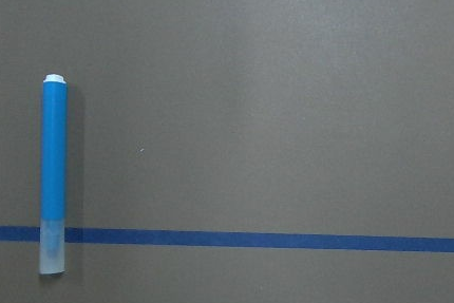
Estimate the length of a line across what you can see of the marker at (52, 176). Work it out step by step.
Real span ~ 13.3 cm
Edges: (51, 274), (55, 74)
Apparent span = sqrt((55 - 51)**2 + (274 - 74)**2) = 200 px
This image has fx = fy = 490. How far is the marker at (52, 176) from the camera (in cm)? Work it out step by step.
Depth = focal length * real span / apparent span = 490 * 13.3 / 200 = 32.6 cm
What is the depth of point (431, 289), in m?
0.347
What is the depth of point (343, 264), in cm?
34.4
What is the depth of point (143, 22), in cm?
35.6
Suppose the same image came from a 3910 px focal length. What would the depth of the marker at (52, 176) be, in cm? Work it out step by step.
Depth = focal length * real span / apparent span = 3910 * 13.3 / 200 = 260.0 cm
